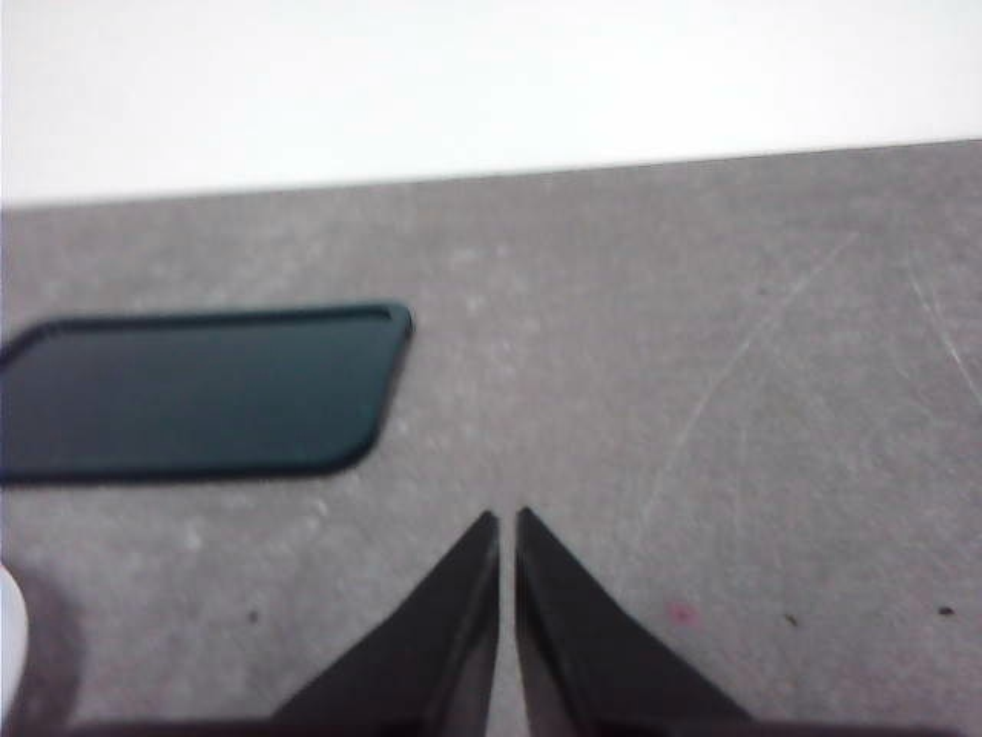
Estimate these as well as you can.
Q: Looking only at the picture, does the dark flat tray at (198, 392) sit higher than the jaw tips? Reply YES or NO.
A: YES.
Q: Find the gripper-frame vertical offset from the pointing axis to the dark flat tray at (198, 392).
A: 83mm down.
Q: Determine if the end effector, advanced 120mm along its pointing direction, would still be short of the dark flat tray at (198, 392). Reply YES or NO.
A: YES.
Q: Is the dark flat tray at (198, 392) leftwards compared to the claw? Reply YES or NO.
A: YES.
